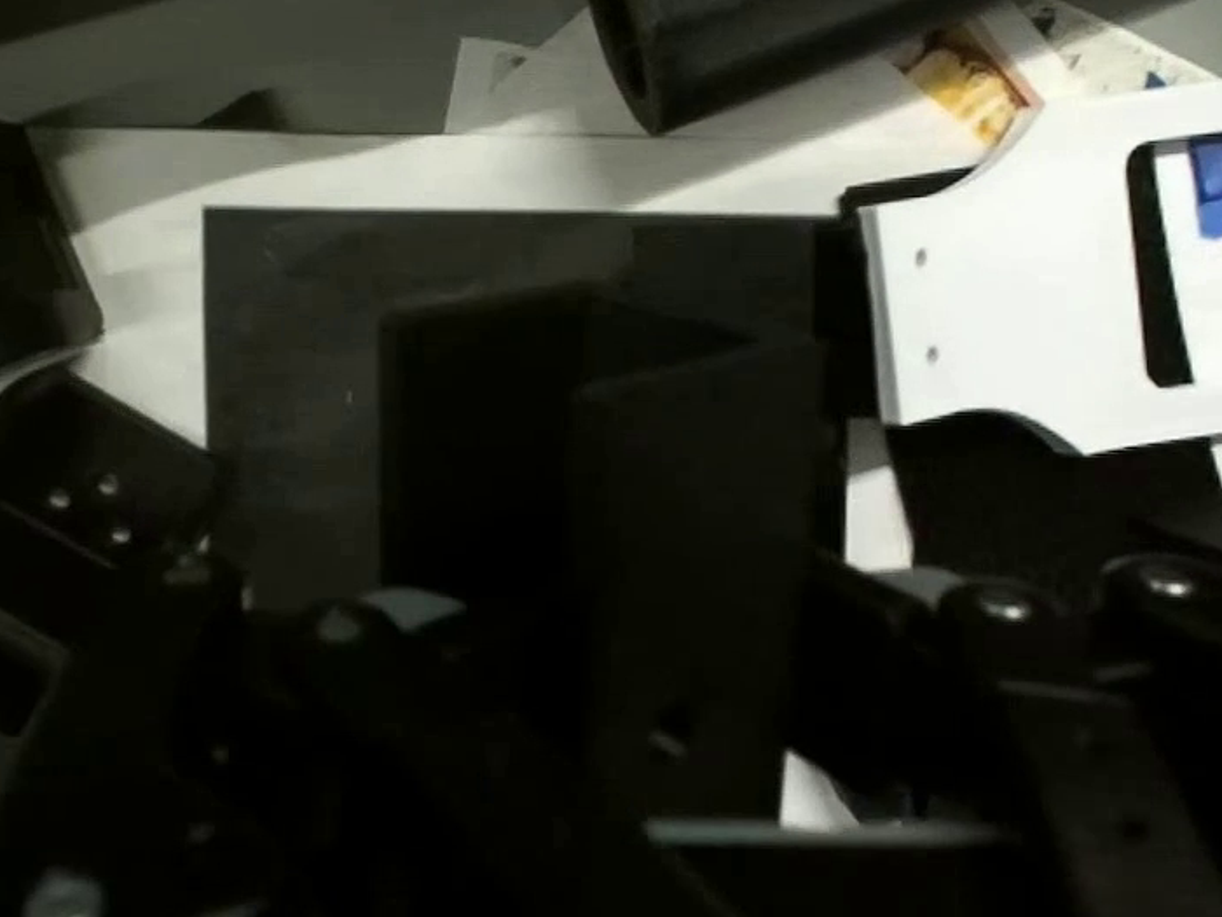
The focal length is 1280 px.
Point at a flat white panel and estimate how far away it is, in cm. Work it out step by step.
Pixel: (999, 310)
Endpoints: (1173, 84), (1217, 442)
Size in pixels = √((1217 − 1173)² + (442 − 84)²) = 361 px
True size ≈ 7.2 cm
Distance = focal length × true size ÷ size in pixels = 1280 × 7.2 ÷ 361 = 25.5 cm
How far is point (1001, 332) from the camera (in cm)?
24.5
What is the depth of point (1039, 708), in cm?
10.1
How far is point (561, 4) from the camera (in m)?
0.259
